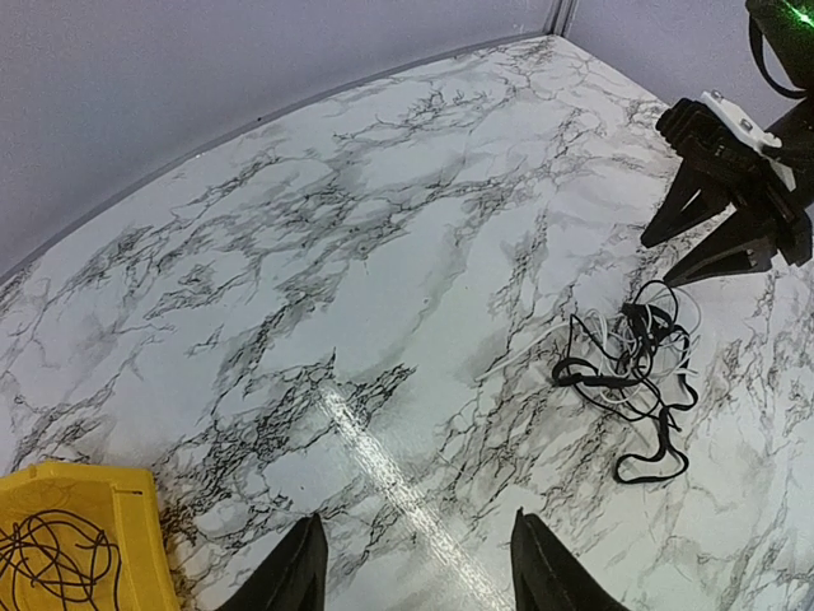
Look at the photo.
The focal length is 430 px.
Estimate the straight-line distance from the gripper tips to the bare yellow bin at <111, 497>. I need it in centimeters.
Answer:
22.2 cm
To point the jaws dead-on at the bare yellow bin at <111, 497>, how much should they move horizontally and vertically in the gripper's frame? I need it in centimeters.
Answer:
18.6 cm left, 9.7 cm down
